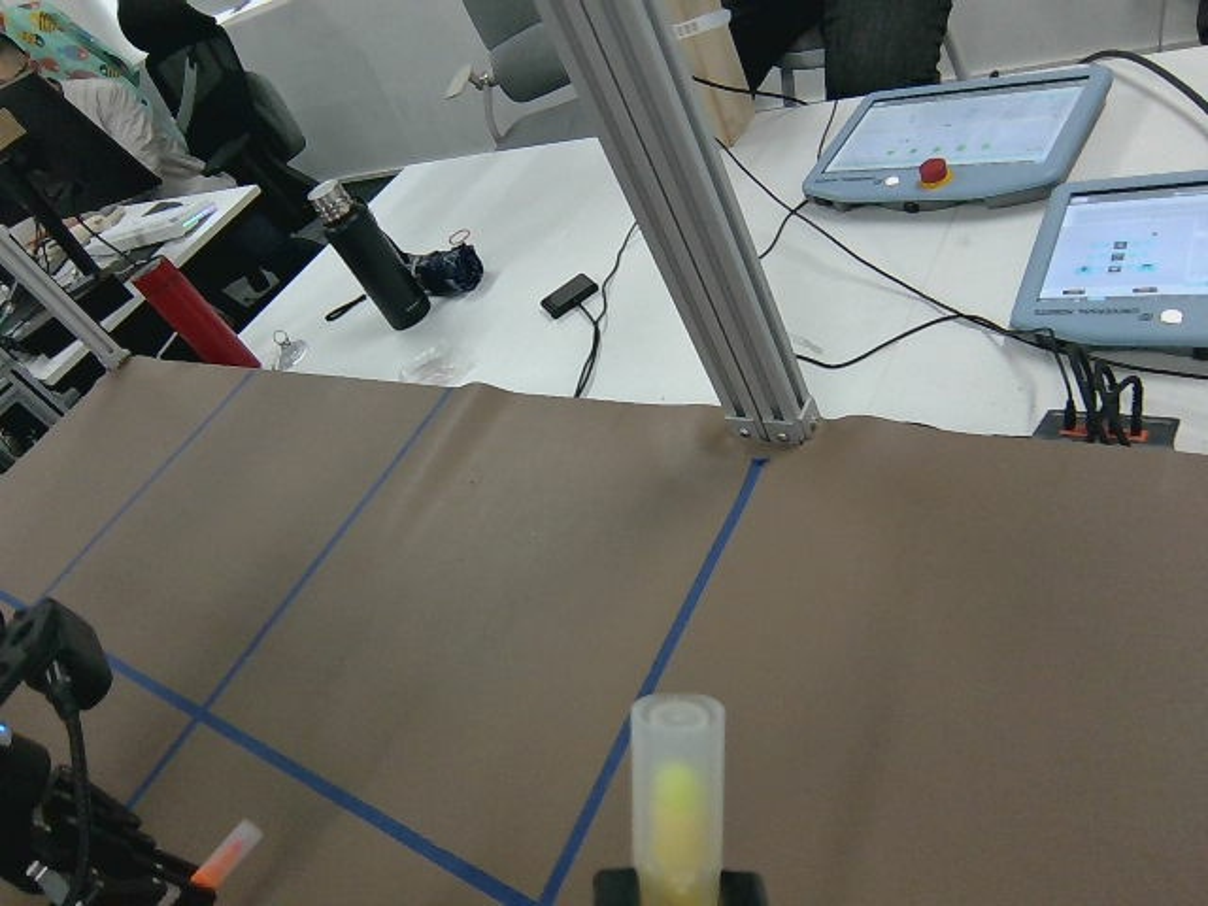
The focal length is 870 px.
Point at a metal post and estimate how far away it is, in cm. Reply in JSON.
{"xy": [618, 48], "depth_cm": 47.8}
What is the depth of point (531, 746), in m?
0.591
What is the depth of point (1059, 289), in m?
0.775
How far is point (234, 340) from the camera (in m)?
1.383
